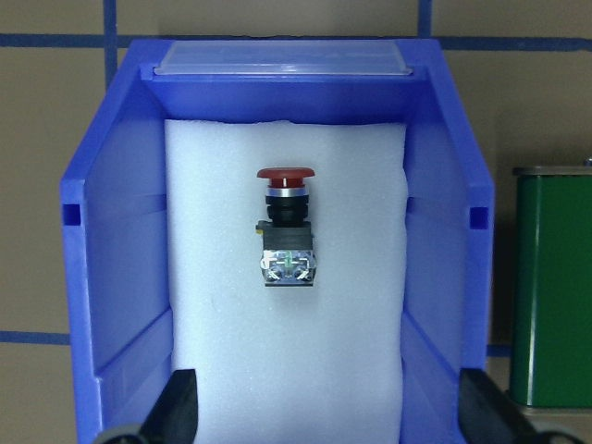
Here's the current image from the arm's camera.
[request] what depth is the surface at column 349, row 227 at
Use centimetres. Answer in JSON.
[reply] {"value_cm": 30.9}
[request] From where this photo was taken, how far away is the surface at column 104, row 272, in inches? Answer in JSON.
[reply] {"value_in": 8.8}
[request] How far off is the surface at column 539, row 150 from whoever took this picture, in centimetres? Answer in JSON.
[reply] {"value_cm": 33.0}
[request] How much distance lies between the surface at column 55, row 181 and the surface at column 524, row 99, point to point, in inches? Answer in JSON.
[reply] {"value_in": 14.5}
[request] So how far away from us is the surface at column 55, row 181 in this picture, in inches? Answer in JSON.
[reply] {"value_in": 13.3}
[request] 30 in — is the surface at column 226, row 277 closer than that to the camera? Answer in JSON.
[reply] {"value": true}
